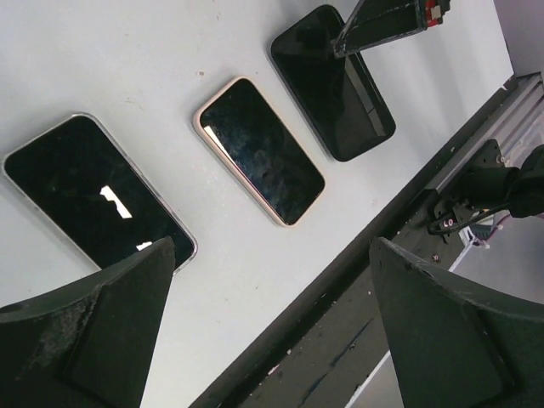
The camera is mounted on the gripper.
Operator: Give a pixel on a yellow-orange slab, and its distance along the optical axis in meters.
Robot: This photo doesn't show any yellow-orange slab.
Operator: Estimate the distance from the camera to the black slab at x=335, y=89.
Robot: approximately 0.376 m
